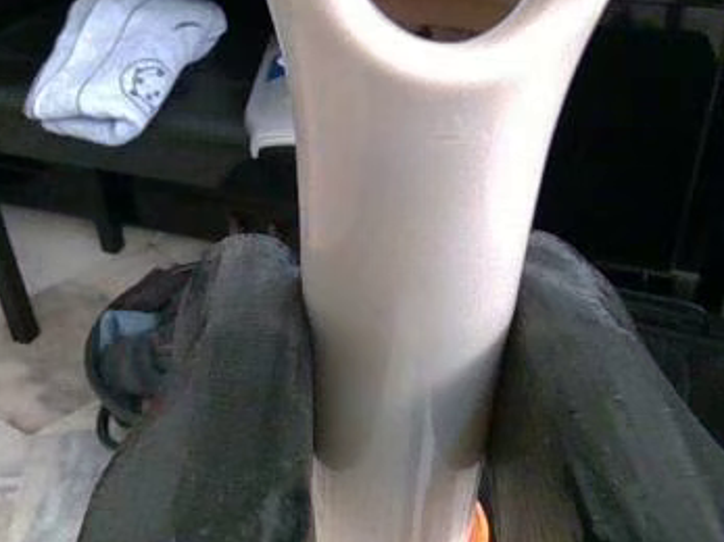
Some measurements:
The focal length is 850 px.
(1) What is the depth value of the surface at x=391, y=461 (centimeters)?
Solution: ~9.0 cm
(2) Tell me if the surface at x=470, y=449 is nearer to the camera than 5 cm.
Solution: no
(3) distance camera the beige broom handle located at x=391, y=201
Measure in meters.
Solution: ~0.069 m
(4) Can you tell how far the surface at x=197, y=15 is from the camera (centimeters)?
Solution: ~97.7 cm
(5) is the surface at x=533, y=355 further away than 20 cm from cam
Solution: no
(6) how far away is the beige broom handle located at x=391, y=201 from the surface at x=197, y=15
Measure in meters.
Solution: ~0.974 m
